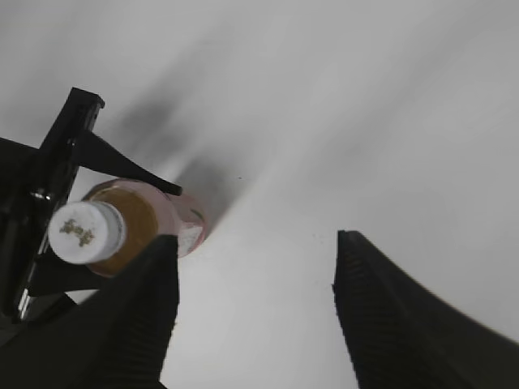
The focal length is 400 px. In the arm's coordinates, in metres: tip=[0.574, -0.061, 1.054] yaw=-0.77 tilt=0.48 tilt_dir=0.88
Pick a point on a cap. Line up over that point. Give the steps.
Cap: pixel (85, 232)
Spot straight below the gripper: (263, 220)
Offset right in the image ≈ -0.079 m
Offset up in the image ≈ 0.005 m (measured in the arm's xy plane; from this camera angle, the point appears below the landing spot)
Image right, in the arm's axes = (cos(yaw), sin(yaw)) = (cos(-0.77), sin(-0.77)) = (0.718, -0.696)
Image up, in the arm's axes = (-sin(yaw), cos(yaw)) = (0.696, 0.718)
Move = offset right * image right + offset up * image up = -0.079 * (0.718, -0.696) + 0.005 * (0.696, 0.718) = (-0.053, 0.059) m
Target = tip + move = (0.574, -0.061) + (-0.053, 0.059) = (0.521, -0.002) m
Distance to move = sqrt((-0.053)^2 + 0.059^2) = 0.079 m
Already lined up (within 0.02 m)? 0.079 >= 0.02, so no
